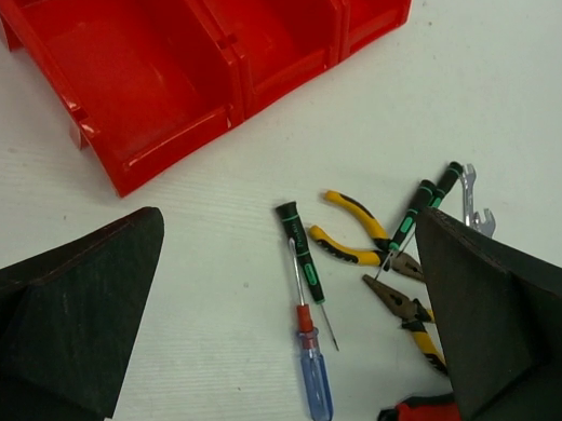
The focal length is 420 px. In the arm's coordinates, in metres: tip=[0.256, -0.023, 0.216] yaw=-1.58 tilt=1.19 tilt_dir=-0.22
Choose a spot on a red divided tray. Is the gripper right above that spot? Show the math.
Red divided tray: at (172, 148)
Where the gripper would land: (168, 249)
Error right in the picture ≈ -0.010 m
Error up in the picture ≈ 0.074 m
Picture right, in the arm's axes = (cos(yaw), sin(yaw)) = (cos(-1.58), sin(-1.58)) = (-0.009, -1.000)
Picture up, in the arm's axes = (-sin(yaw), cos(yaw)) = (1.000, -0.009)
Move = error right · picture right + error up · picture up = -0.010 · (-0.009, -1.000) + 0.074 · (1.000, -0.009) = (0.074, 0.009) m
New position = tip + move = (0.256, -0.023) + (0.074, 0.009) = (0.330, -0.014) m
Length of the move = √(0.074² + 0.009²) = 0.075 m
Lined up (within 0.02 m)? 0.075 ≥ 0.02, so no
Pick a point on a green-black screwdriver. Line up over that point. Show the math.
Green-black screwdriver: at (299, 249)
Where the gripper would land: (168, 249)
Error right in the picture ≈ 0.115 m
Error up in the picture ≈ 0.003 m
Picture right, in the arm's axes = (cos(yaw), sin(yaw)) = (cos(-1.58), sin(-1.58)) = (-0.009, -1.000)
Picture up, in the arm's axes = (-sin(yaw), cos(yaw)) = (1.000, -0.009)
Move = error right · picture right + error up · picture up = 0.115 · (-0.009, -1.000) + 0.003 · (1.000, -0.009) = (0.002, -0.115) m
New position = tip + move = (0.256, -0.023) + (0.002, -0.115) = (0.258, -0.138) m
Length of the move = √(0.002² + (-0.115)²) = 0.115 m
Lined up already (within 0.02 m)? 0.115 ≥ 0.02, so no
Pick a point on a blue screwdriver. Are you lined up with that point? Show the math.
Blue screwdriver: at (315, 384)
Where the gripper would land: (168, 249)
Error right in the picture ≈ 0.131 m
Error up in the picture ≈ -0.113 m
Picture right, in the arm's axes = (cos(yaw), sin(yaw)) = (cos(-1.58), sin(-1.58)) = (-0.009, -1.000)
Picture up, in the arm's axes = (-sin(yaw), cos(yaw)) = (1.000, -0.009)
Move = error right · picture right + error up · picture up = 0.131 · (-0.009, -1.000) + (-0.113) · (1.000, -0.009) = (-0.114, -0.130) m
New position = tip + move = (0.256, -0.023) + (-0.114, -0.130) = (0.142, -0.153) m
Length of the move = √((-0.114)² + (-0.130)²) = 0.173 m
Lined up (within 0.02 m)? 0.173 ≥ 0.02, so no
